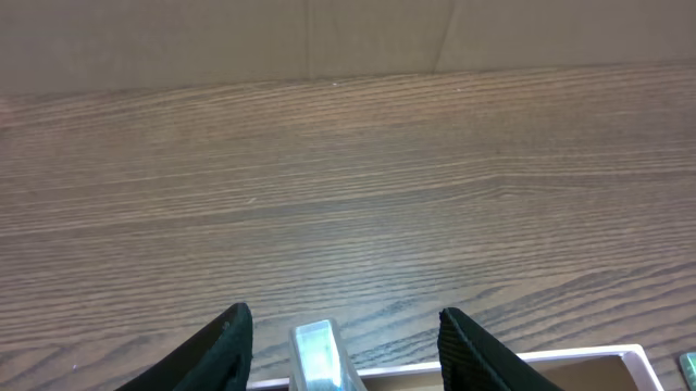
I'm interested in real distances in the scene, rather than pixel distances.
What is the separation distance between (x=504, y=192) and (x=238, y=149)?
9.84 inches

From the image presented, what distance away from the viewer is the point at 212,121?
0.351 meters

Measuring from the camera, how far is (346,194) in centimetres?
31.2

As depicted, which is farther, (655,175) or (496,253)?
(655,175)

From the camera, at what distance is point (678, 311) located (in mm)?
271

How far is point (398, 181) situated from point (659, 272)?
227 mm

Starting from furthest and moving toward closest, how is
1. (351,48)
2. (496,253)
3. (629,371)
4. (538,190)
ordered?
1. (351,48)
2. (538,190)
3. (496,253)
4. (629,371)

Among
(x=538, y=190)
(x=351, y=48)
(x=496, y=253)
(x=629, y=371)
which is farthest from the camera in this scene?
(x=351, y=48)

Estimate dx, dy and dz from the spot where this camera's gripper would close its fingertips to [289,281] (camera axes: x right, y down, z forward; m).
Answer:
(-0.044, 0.031, 0.171)

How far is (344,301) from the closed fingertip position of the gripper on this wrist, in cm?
17.0

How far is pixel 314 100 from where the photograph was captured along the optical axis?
375 millimetres

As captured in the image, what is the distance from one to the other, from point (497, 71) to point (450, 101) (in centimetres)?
8.9

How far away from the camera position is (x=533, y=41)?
395mm

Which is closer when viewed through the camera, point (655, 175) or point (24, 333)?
point (24, 333)

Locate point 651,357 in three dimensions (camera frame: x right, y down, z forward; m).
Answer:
(0.217, 0.116, 0.251)

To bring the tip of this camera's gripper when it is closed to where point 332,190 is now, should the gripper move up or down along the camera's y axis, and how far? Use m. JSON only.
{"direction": "up", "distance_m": 0.039}

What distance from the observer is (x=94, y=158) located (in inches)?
12.49

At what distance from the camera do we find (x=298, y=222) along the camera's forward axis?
29.4 cm

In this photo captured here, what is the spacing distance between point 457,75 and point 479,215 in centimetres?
19.0

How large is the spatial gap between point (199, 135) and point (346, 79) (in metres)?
0.168

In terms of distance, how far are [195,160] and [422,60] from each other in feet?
0.863

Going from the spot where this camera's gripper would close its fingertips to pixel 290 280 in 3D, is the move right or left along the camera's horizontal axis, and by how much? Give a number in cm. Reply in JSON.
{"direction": "left", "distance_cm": 4.3}

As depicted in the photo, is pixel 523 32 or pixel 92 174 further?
pixel 523 32

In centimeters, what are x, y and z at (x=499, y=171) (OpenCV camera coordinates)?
(14.4, -2.4, 33.7)

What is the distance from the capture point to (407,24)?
13.92 inches

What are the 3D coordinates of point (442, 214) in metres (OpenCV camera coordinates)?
(0.080, 0.016, 0.306)

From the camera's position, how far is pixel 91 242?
273 millimetres
